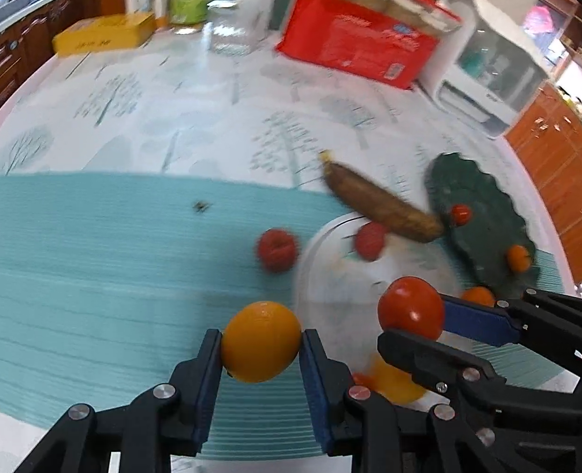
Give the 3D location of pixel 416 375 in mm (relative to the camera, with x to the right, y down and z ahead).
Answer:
(50, 52, 95)

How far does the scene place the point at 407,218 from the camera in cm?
26.0

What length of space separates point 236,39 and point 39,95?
1.082 ft

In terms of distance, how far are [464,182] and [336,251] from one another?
270 mm

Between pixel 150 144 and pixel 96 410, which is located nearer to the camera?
pixel 96 410

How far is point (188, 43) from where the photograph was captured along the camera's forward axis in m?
0.408

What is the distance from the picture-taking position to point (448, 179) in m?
0.349

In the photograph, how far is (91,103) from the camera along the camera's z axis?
27.3cm

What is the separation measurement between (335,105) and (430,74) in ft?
1.065

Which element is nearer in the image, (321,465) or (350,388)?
(350,388)

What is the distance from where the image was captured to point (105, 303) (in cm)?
17.0

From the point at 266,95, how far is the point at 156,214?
0.763ft

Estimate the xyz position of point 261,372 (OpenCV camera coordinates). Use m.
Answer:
(-0.011, 0.053, 0.103)

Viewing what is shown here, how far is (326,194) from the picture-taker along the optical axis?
0.924 ft

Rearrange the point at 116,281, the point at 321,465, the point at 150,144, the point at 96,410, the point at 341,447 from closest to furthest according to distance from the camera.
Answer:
the point at 341,447, the point at 96,410, the point at 321,465, the point at 116,281, the point at 150,144

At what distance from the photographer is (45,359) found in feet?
0.438

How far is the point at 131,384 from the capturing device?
0.149m

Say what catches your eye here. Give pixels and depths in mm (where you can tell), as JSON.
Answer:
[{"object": "white appliance", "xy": [487, 62]}, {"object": "teal mat", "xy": [72, 277], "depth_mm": 171}]
